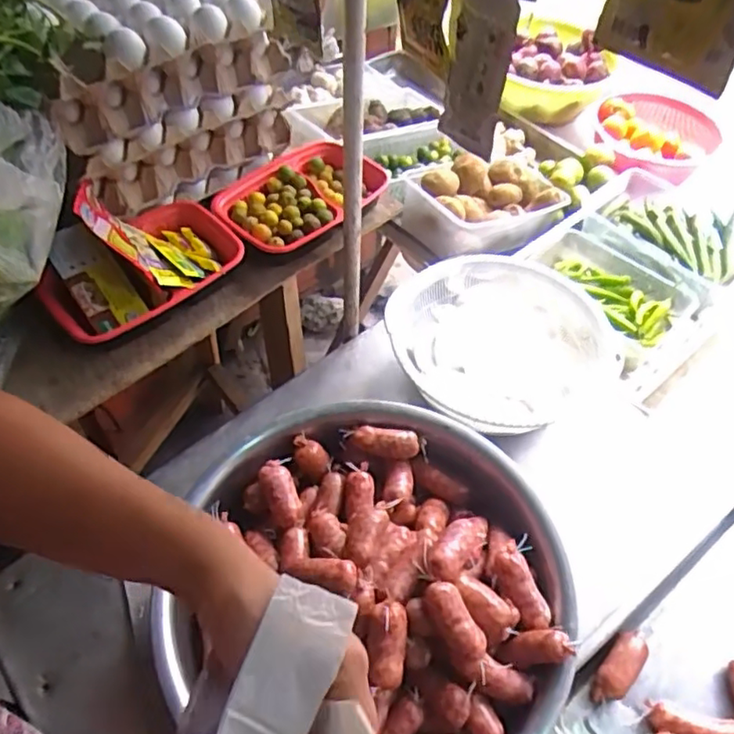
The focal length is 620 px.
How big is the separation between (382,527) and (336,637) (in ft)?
0.84

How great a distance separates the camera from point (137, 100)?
699 millimetres

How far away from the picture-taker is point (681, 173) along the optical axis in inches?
42.29

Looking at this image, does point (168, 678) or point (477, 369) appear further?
point (477, 369)

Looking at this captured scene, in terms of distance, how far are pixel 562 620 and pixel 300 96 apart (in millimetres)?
998

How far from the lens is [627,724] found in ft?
2.00

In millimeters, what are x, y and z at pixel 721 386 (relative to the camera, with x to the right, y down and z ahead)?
(1028, 58, 1813)

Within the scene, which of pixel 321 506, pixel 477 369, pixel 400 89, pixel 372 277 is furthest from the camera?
pixel 372 277

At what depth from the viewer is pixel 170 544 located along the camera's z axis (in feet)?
1.13

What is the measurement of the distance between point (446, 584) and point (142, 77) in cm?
58.8

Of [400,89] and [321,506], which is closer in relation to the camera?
[321,506]

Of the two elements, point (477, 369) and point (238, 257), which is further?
point (477, 369)

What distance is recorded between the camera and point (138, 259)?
2.230ft

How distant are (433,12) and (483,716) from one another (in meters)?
0.56

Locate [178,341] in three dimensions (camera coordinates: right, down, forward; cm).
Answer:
(-20.9, -2.8, 69.4)

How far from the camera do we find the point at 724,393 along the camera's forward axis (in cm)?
181.0

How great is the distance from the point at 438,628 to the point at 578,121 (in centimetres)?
103.7

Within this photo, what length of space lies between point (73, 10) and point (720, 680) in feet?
3.21

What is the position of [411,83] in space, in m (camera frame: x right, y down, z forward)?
(0.089, -0.563, 1.240)

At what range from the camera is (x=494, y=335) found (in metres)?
0.83

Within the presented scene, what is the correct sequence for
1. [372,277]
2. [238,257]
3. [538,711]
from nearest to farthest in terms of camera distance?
[538,711]
[238,257]
[372,277]

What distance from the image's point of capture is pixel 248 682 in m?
0.30

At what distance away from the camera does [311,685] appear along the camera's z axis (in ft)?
1.01
